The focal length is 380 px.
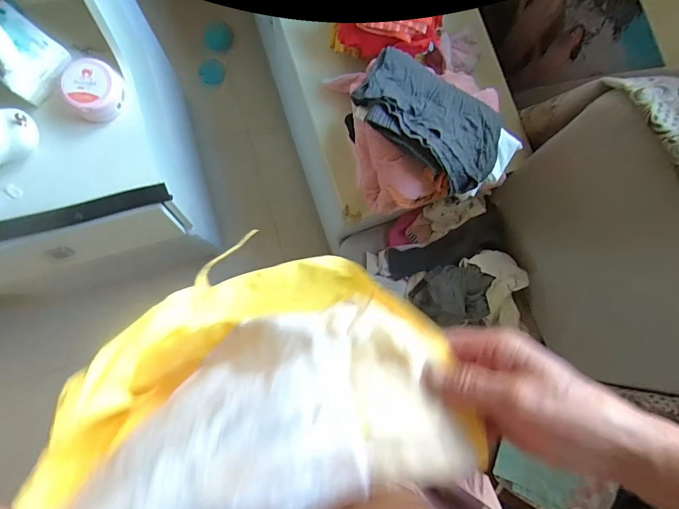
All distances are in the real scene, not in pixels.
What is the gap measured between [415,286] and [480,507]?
694 millimetres

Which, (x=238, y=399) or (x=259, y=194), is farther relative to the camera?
(x=259, y=194)

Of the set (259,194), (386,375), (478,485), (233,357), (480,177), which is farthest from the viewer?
(259,194)

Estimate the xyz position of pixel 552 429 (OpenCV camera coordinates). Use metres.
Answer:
(0.117, 0.097, 0.217)

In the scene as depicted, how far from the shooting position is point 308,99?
3.055 feet

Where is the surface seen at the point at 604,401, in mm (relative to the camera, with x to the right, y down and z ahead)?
(149, 83, 222)

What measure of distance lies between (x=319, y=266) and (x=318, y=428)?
0.230 m

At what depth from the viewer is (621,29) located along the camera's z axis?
812 millimetres

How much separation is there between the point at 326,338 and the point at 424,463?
0.105m

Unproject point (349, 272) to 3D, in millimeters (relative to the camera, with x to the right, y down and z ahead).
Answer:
(10, 21, 431)

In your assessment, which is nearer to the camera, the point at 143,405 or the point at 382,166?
the point at 143,405

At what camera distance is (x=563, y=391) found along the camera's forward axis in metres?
0.223

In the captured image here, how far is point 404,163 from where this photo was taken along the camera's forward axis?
0.725m

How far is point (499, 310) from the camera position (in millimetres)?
998

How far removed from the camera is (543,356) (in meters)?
0.243

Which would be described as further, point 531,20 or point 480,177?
point 531,20

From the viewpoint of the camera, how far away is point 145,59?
0.839 meters

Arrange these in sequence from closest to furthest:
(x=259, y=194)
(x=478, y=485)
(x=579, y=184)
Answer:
(x=478, y=485), (x=579, y=184), (x=259, y=194)

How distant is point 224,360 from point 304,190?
105.3 cm

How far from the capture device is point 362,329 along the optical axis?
11.50 inches

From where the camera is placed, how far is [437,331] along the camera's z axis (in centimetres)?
27.5

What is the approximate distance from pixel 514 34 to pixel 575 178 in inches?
18.55

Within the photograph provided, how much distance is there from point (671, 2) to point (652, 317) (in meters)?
0.604
